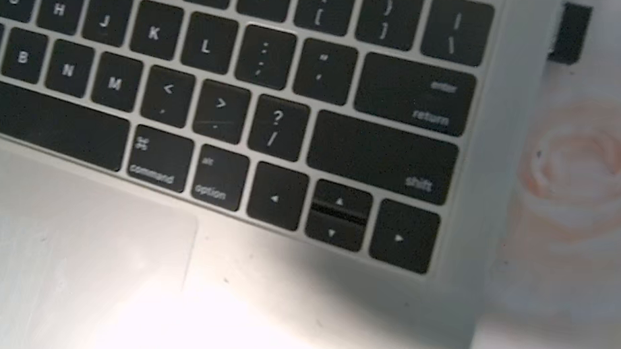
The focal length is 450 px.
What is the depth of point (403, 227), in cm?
13.0
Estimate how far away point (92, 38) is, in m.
0.154
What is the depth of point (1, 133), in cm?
16.2
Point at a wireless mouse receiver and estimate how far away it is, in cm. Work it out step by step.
Position in the image: (570, 31)
Edge pixels: (562, 63), (579, 4)
Size in pixels = sqrt((579 - 562)^2 + (63 - 4)^2) = 61 px
Physical size ≈ 1.6 cm
Distance from the camera = focal length * physical size / size in pixels = 450 * 1.6 / 61 = 11.8 cm
